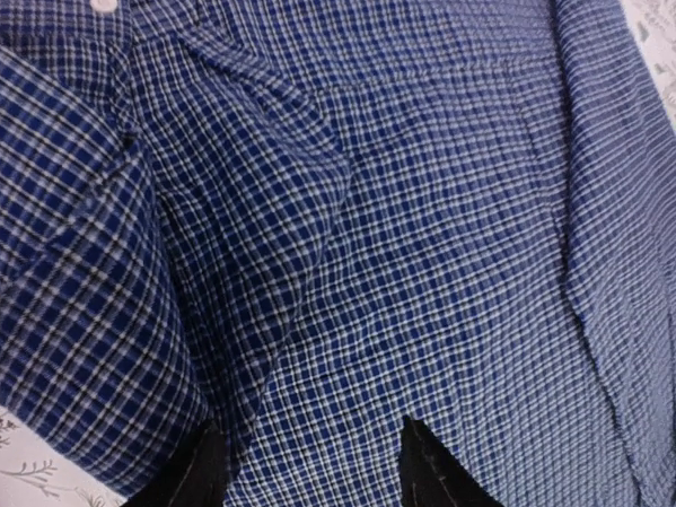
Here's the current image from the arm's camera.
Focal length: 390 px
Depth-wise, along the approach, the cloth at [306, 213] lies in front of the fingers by 61 millimeters.
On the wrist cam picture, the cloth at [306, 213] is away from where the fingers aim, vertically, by 39 millimeters up.
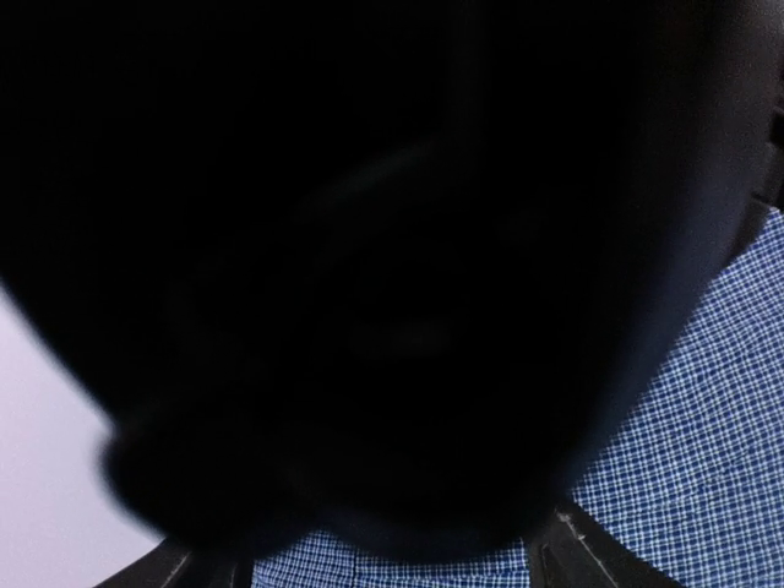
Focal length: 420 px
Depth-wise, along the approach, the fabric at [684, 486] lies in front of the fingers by 51 millimeters.
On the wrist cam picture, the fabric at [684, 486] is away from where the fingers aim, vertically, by 91 millimeters down.
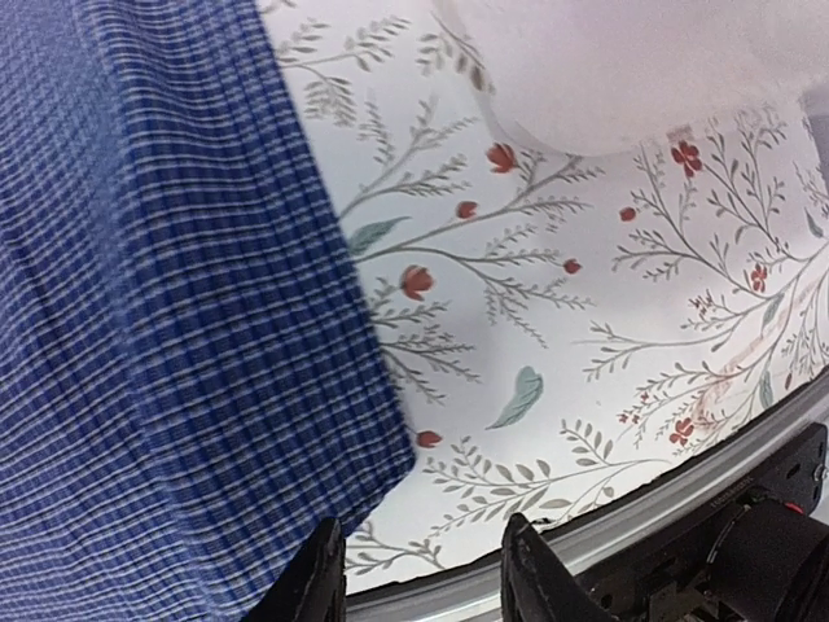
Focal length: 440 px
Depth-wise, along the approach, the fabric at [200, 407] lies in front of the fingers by 36 millimeters.
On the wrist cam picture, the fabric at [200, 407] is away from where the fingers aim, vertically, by 8 millimeters up.
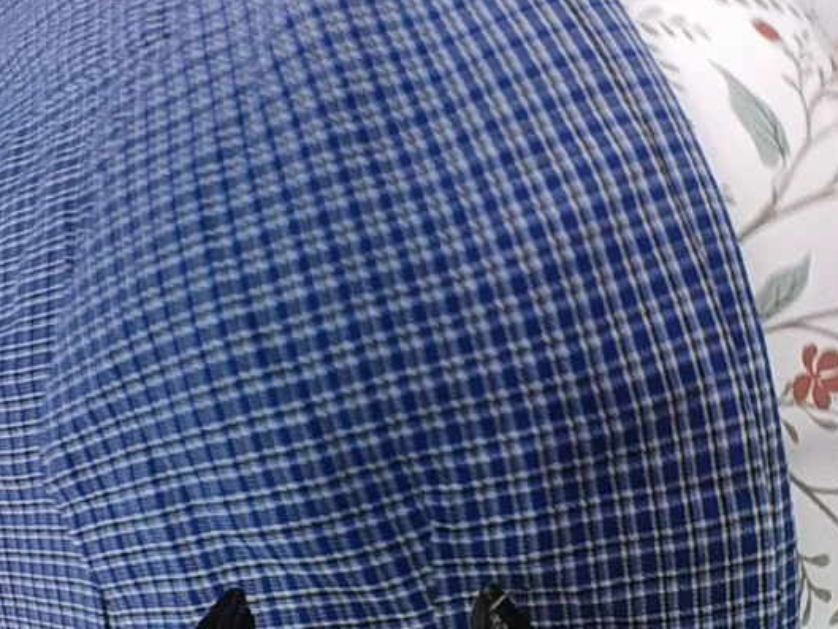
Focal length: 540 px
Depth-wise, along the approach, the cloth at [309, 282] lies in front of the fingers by 51 millimeters.
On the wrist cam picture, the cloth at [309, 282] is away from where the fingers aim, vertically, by 47 millimeters up.
